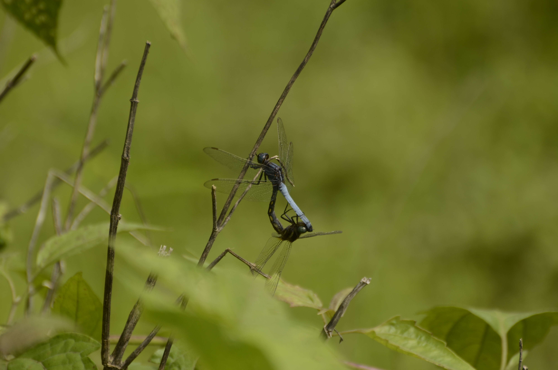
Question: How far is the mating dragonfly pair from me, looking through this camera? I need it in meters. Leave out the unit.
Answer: 0.214

